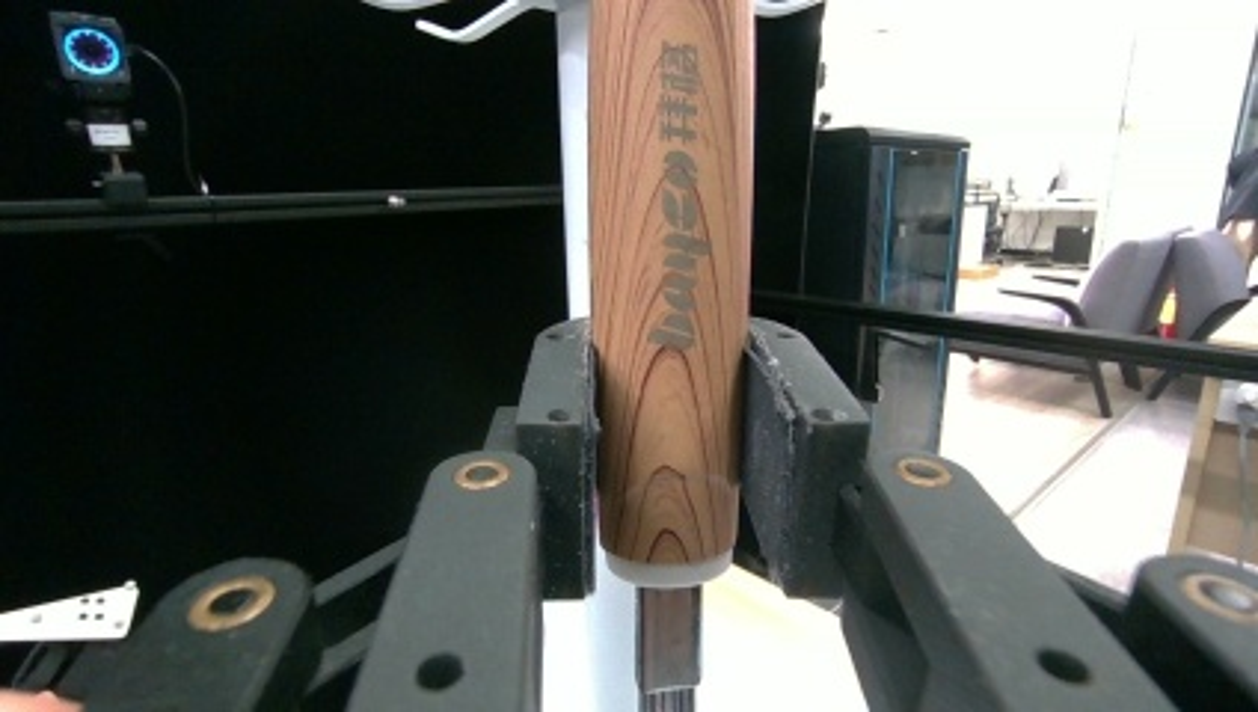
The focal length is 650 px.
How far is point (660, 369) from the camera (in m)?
0.09
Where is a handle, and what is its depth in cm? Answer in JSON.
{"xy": [669, 48], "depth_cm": 8.5}
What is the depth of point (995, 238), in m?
4.10
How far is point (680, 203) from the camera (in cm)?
8.8
